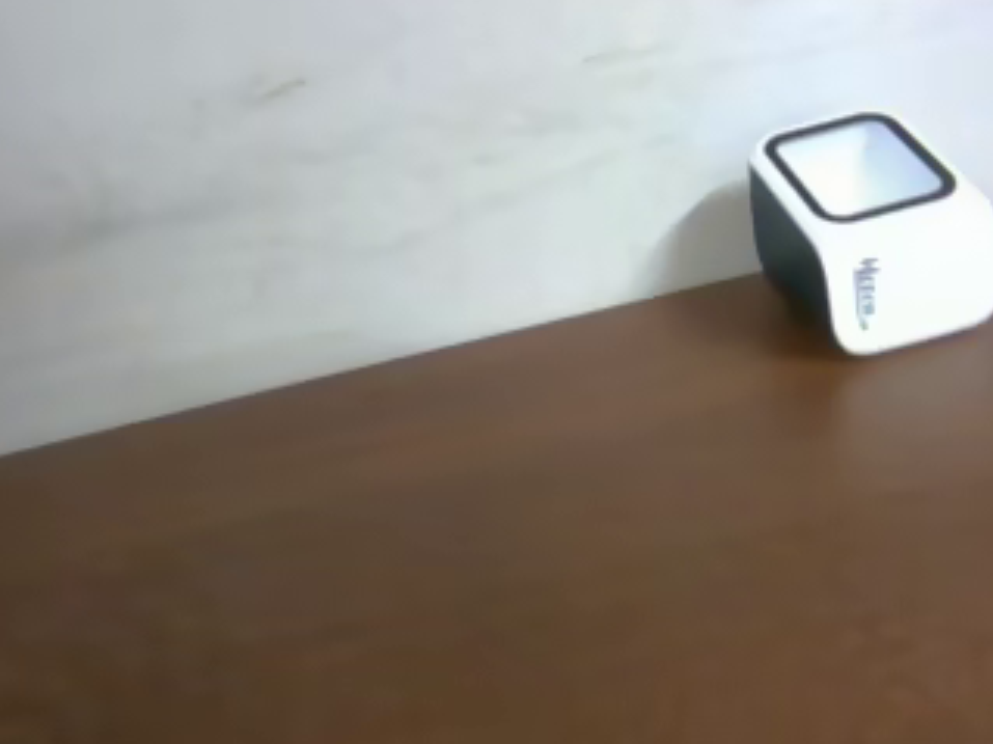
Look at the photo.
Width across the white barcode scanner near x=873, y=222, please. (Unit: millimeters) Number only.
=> 112
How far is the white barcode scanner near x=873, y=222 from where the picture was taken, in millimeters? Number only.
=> 484
